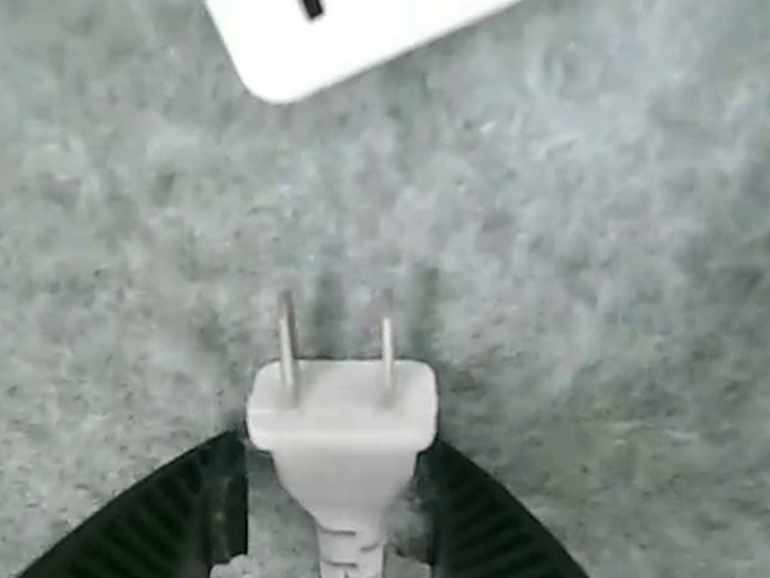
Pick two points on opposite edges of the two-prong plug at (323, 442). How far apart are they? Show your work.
Physical size: about 2.3 cm
Opposite edges: (246, 413), (411, 475)
Size in the image = sqrt((411 - 246)^2 + (475 - 413)^2) = 176 px
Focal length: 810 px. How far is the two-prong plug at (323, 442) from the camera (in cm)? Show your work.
Depth = focal length * physical size / size in the image = 810 * 2.3 / 176 = 10.6 cm
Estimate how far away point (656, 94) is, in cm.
9.1
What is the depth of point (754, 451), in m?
0.114
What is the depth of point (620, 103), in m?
0.092
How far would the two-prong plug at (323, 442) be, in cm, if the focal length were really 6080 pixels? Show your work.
Depth = focal length * physical size / size in the image = 6080 * 2.3 / 176 = 79.5 cm
